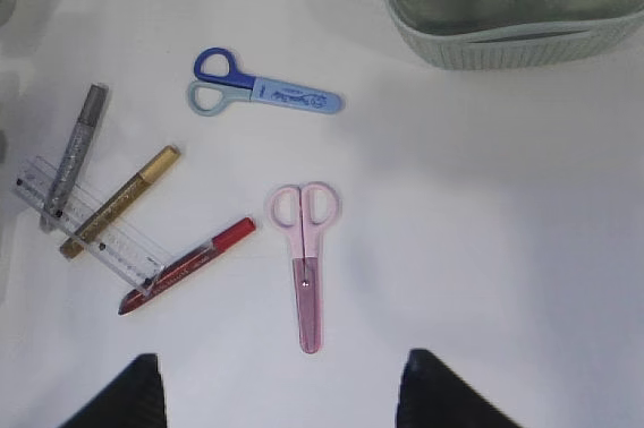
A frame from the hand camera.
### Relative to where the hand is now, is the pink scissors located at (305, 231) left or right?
Right, I think.

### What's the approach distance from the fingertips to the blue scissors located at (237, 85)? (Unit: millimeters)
Approx. 344mm.

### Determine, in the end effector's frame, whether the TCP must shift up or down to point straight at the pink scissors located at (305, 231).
Move down.

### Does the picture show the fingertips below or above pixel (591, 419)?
The fingertips appear above pixel (591, 419) in the picture.

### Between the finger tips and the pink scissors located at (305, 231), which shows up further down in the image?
In the image, the finger tips appear further down.

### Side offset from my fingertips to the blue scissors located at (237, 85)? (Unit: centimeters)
Maybe 2.5cm left.

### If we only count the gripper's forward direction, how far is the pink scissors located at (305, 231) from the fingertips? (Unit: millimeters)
Something like 276mm.

